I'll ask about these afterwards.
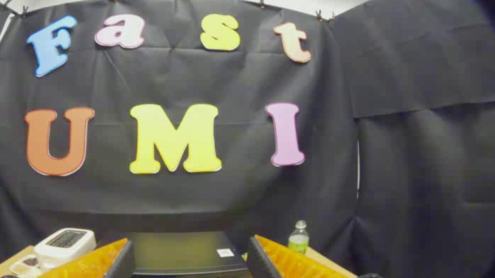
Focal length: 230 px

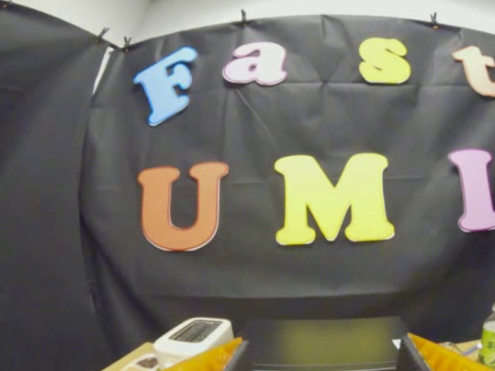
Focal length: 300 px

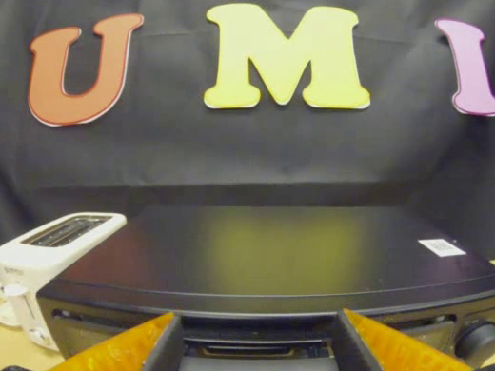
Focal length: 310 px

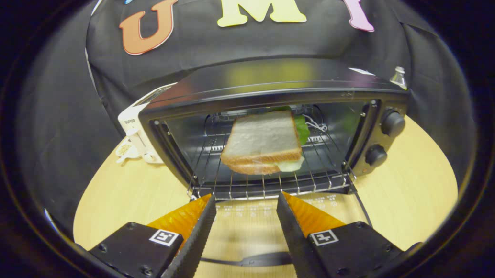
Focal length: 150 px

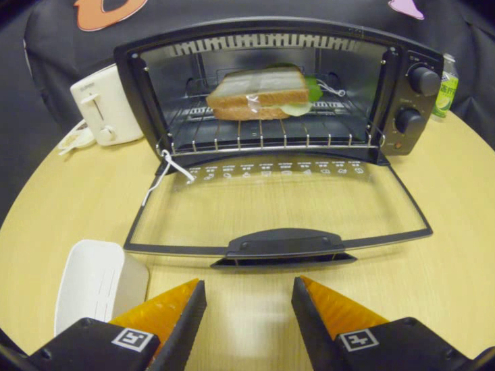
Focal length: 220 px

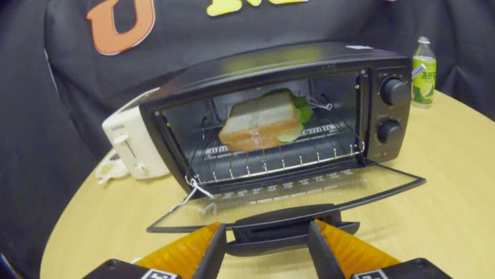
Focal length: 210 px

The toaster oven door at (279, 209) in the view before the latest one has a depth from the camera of 22.4 centimetres.
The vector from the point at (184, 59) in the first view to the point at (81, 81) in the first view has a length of 47.6 centimetres.
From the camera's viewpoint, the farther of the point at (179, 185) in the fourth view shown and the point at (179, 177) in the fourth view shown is the point at (179, 185) in the fourth view shown.
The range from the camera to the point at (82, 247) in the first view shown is 41.2 centimetres.
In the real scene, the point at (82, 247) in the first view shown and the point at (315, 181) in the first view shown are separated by 96.1 centimetres, point to point.
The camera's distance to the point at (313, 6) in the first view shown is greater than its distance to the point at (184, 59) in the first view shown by 43.2 centimetres.
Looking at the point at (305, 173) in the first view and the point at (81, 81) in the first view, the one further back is the point at (305, 173) in the first view.
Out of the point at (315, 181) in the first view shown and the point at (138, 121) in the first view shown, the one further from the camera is the point at (315, 181) in the first view shown.
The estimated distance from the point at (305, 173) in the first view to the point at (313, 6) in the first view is 138.9 centimetres.
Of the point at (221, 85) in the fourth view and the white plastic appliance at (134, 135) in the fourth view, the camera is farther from the white plastic appliance at (134, 135) in the fourth view.
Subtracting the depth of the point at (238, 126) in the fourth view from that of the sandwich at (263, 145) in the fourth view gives -4.5 centimetres.
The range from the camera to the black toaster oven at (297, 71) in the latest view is 20.2 centimetres.
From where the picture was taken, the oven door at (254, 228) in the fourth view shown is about 19.7 centimetres away.
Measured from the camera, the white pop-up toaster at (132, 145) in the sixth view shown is 35.4 centimetres away.
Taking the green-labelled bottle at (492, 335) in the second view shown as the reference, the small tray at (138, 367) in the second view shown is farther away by 21.8 centimetres.
